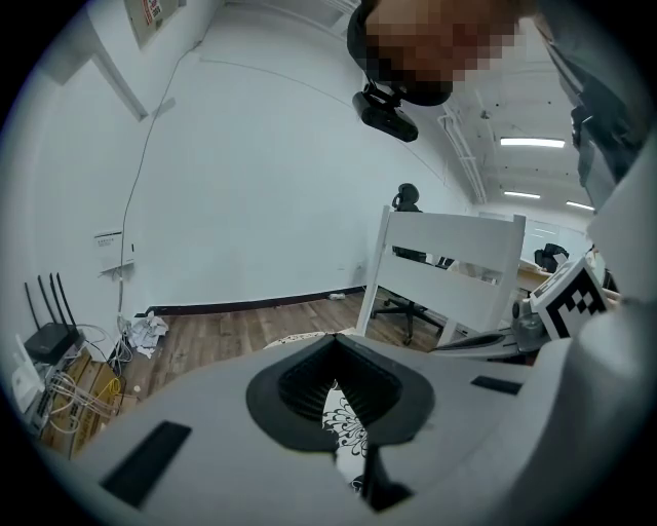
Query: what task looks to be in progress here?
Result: Not clear, no object is visibly being handled
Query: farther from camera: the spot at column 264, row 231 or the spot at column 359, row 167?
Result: the spot at column 359, row 167
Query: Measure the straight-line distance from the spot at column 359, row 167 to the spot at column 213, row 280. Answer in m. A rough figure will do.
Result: 1.7 meters
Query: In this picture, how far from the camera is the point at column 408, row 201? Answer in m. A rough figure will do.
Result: 1.0 meters
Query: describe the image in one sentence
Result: A fisheye view from a gripper in a white-walled room with a wood-look floor, showing a white chair, a person with a blurred face leaning in at the top, and a router with tangled cables on the left.
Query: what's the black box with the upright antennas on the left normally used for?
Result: Providing Wi-Fi / network access
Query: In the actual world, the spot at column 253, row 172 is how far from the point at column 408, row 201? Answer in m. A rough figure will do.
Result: 1.1 meters
